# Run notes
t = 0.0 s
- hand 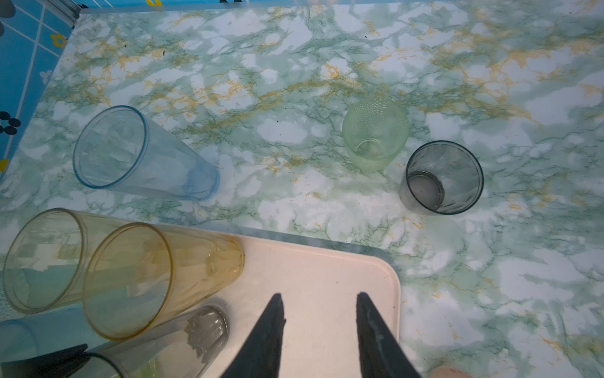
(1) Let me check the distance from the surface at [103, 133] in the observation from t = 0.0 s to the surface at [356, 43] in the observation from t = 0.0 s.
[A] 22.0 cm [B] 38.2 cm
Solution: [B]
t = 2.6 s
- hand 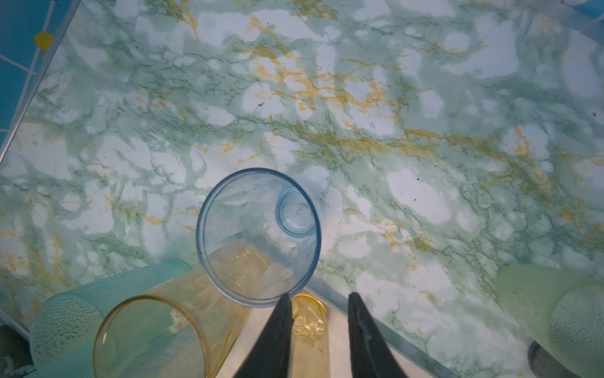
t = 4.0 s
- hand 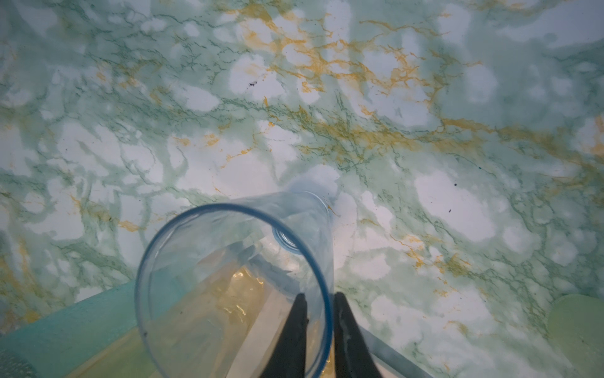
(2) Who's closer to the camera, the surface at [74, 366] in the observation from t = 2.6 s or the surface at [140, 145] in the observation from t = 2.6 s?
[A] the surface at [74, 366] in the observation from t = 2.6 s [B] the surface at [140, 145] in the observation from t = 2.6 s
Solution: [A]
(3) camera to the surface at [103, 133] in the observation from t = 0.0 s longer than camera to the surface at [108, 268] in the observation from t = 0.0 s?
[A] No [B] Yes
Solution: [B]
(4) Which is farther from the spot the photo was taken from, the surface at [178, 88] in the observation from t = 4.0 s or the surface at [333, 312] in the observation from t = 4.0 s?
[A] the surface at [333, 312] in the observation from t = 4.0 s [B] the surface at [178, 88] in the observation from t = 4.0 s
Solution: [B]
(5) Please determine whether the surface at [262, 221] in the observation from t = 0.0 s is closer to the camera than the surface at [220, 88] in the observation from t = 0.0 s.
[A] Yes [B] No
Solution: [A]
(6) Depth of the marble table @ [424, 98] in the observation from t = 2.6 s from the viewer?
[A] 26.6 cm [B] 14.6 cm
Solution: [A]
